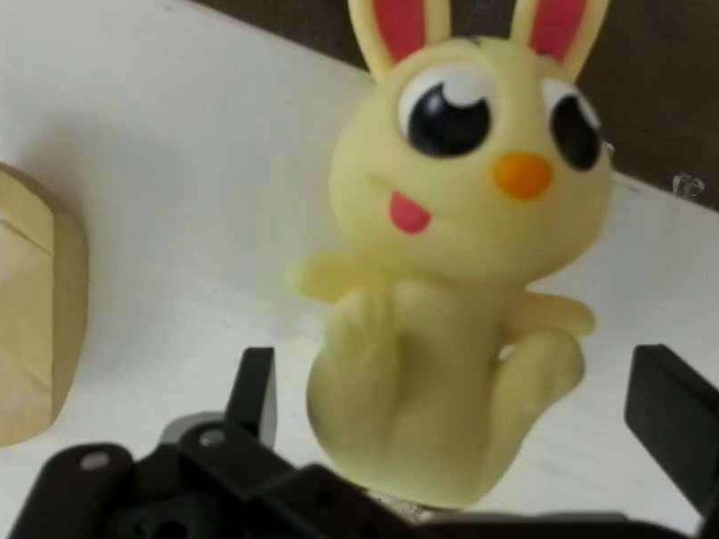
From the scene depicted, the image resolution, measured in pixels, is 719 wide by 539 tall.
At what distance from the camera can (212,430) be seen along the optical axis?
0.115 meters

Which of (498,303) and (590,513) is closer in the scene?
(590,513)

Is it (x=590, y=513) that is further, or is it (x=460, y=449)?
(x=460, y=449)

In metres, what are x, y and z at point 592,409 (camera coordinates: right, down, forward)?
(0.064, 0.039, 0.184)

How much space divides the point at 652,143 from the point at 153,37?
3.973ft

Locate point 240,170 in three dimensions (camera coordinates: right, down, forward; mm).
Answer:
(-29, -24, 161)

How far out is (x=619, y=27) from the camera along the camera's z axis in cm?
113.7

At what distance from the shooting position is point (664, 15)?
1135 mm

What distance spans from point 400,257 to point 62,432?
0.121 metres

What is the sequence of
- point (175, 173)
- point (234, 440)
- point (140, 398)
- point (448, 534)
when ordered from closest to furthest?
point (448, 534) → point (234, 440) → point (175, 173) → point (140, 398)

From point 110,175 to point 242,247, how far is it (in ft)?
0.121

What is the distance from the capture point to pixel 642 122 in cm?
119.3

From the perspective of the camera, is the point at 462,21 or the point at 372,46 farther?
the point at 462,21

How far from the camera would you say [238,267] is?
6.66 inches

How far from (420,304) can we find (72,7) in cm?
10.3

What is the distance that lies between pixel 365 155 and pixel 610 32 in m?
1.165

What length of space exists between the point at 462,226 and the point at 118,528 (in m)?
0.075

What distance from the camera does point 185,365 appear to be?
0.178 meters

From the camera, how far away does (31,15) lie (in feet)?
0.487

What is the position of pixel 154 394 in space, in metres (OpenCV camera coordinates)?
(-0.057, 0.035, 0.181)

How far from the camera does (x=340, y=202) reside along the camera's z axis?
5.13 inches

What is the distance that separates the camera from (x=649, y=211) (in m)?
0.165

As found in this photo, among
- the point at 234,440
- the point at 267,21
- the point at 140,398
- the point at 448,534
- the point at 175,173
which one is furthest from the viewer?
the point at 267,21
